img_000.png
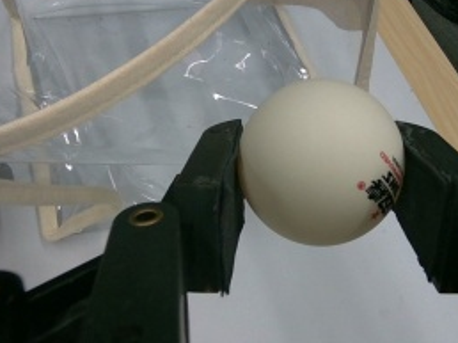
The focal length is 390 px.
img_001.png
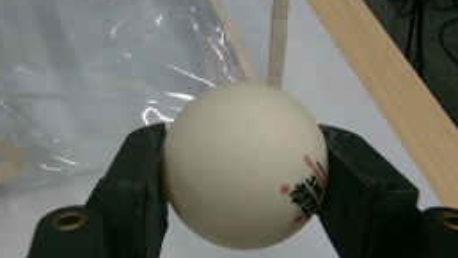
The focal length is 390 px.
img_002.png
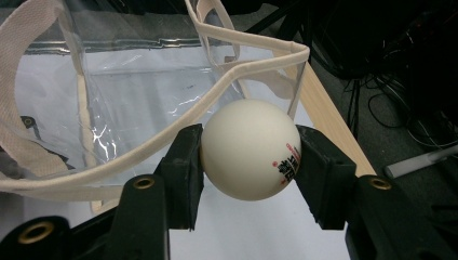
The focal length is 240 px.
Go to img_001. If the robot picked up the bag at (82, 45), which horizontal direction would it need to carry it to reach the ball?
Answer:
Right.
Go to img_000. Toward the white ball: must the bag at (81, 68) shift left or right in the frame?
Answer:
Right.
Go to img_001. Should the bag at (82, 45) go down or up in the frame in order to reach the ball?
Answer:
Down.
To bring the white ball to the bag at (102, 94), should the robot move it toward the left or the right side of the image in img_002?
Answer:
Left.
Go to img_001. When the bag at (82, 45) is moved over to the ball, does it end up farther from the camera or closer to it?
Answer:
Closer.
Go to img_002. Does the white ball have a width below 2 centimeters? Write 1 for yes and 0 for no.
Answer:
0
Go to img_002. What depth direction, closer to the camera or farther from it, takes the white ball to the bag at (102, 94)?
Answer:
Farther.
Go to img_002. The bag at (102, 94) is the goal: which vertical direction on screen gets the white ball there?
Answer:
Up.
